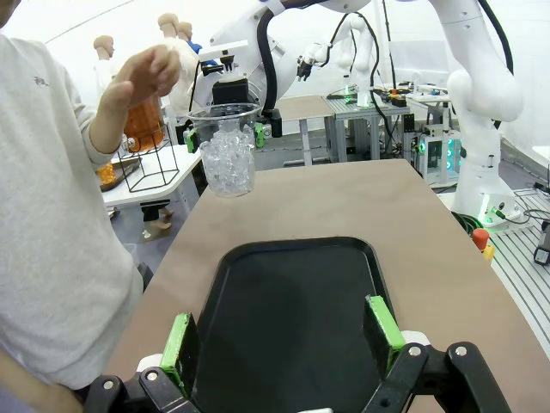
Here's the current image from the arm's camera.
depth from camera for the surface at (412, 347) Close to 3.7 inches.
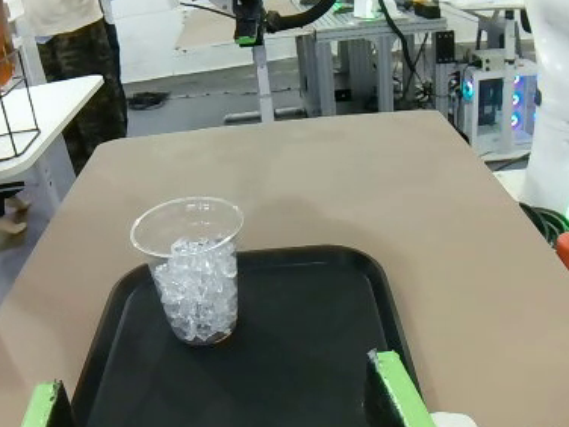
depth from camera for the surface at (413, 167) Close to 28.9 inches.
